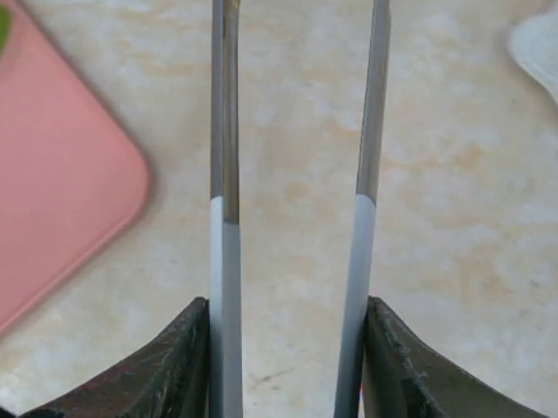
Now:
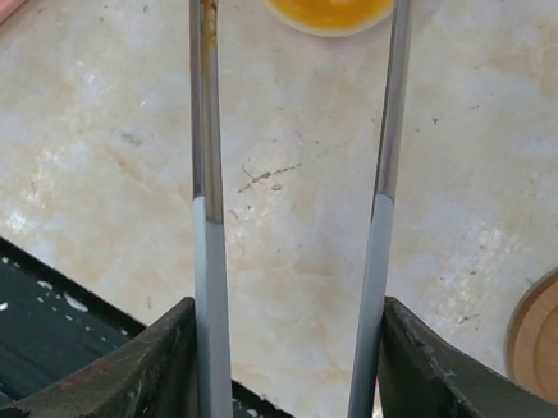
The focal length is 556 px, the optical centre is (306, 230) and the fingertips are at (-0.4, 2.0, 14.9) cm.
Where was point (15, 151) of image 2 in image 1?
[72, 370]
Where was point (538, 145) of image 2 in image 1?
[467, 343]
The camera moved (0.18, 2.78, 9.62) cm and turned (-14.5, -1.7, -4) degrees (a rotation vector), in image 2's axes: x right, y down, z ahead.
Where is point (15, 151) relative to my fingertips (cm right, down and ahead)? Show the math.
Same point in image 1: (72, 370)
Lens distortion: small
Without the rotation = (72, 370) rotated by (14.5, 1.7, 4) degrees = (93, 210)
Disparity in x = 93 − 15 = 78 px
Pixels from centre = 93 − 306 = -213 px
Depth = (focal length × move right − pixels from centre × move ahead) / disparity = (556 × 0.18 − (-213) × 9.62) / 78 = (100.08 − (-2049.06)) / 78 = 2149.14 / 78 = 27.6 cm
Right of the camera ≈ -14.6 cm
Down from the camera ≈ -3.9 cm
Offset = (right, down, depth) − fingertips = (-14.6, -3.9, 27.6) − (-0.4, 2.0, 14.9) = (-14.2, -5.9, 12.7) cm
Between the fingers? no
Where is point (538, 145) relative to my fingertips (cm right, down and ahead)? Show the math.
Same point in image 1: (467, 343)
Lens distortion: small
Without the rotation = (467, 343) rotated by (14.5, 1.7, 4) degrees = (478, 213)
Disparity in y = 213 − 145 = 68 px
Pixels from centre = 213 − 230 = -17 px
Depth = (focal length × move down − pixels from centre × move ahead) / disparity = (556 × 2.78 − (-17) × 9.62) / 68 = (1545.68 − (-163.54)) / 68 = 1709.22 / 68 = 25.1 cm
Right of the camera = (x − centre x) × depth / focal length = (538 − 306) × 25.1 / 556 = 10.5 cm
Down from the camera = (y − centre y) × depth / focal length = (145 − 230) × 25.1 / 556 = -3.8 cm
Offset = (right, down, depth) − fingertips = (10.5, -3.8, 25.1) − (-0.4, 2.0, 14.9) = (10.9, -5.8, 10.2) cm
Between the fingers? no
